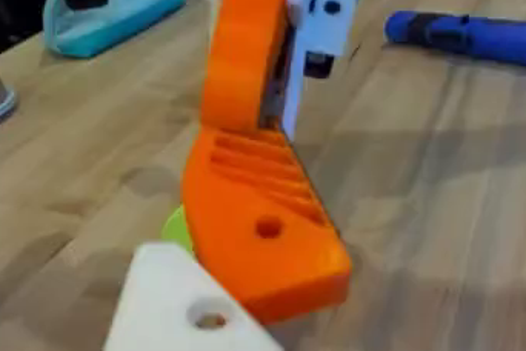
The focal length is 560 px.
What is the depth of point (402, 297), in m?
0.37
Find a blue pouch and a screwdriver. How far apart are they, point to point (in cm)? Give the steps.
Blue pouch: pixel (80, 33), depth ≈ 66.7 cm
Screwdriver: pixel (522, 42), depth ≈ 59.5 cm
Difference in the image plane ≈ 49.5 cm
Depth difference = 66.7 - 59.5 = 7.2 cm
Total distance = √(difference in the image plane² + depth difference²) = √(49.5² + 7.2²) = 50.0 cm
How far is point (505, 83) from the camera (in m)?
0.59
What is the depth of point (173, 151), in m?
0.51
